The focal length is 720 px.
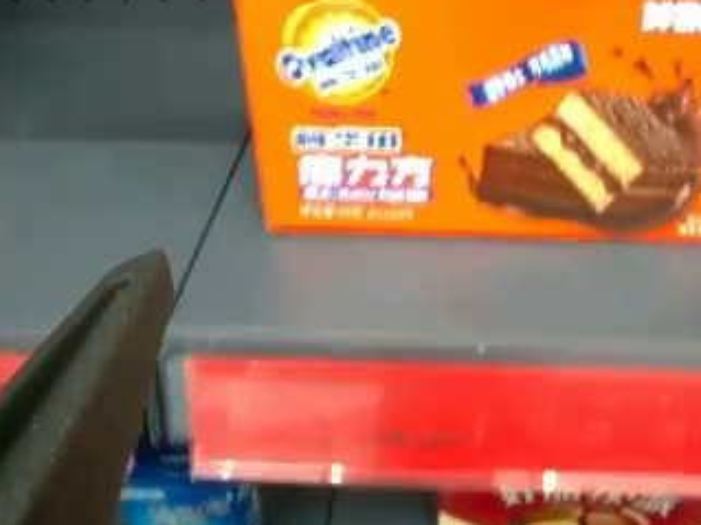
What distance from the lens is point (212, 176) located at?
327 millimetres

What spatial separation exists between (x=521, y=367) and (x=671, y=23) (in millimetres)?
119

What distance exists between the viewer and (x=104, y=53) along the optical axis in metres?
0.45

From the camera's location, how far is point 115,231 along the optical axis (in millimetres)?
297

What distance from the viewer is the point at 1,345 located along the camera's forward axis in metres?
0.25

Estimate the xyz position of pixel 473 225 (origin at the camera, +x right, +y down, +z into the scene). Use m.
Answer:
(0.047, -0.014, 0.272)

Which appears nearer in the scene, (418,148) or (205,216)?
(418,148)

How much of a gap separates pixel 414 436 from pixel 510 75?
12.6 cm

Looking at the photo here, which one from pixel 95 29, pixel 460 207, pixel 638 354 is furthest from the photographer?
pixel 95 29

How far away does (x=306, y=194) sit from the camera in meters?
0.27

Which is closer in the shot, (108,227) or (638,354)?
(638,354)

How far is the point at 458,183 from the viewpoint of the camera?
0.26m

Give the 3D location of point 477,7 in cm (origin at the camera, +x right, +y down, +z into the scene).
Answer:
(4.1, -8.0, 22.7)

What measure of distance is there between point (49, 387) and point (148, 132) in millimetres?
290

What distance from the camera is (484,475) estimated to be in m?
0.24

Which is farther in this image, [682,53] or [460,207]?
[460,207]

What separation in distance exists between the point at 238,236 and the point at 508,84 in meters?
0.12

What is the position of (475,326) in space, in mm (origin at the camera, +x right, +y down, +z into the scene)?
(42, 21, 236)

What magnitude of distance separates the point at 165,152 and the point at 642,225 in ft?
0.71

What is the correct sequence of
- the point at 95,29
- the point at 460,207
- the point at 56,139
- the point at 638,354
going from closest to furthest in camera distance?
1. the point at 638,354
2. the point at 460,207
3. the point at 56,139
4. the point at 95,29

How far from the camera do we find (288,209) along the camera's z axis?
27.8cm

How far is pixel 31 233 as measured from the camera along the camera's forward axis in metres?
0.30

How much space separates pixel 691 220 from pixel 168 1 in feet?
1.20
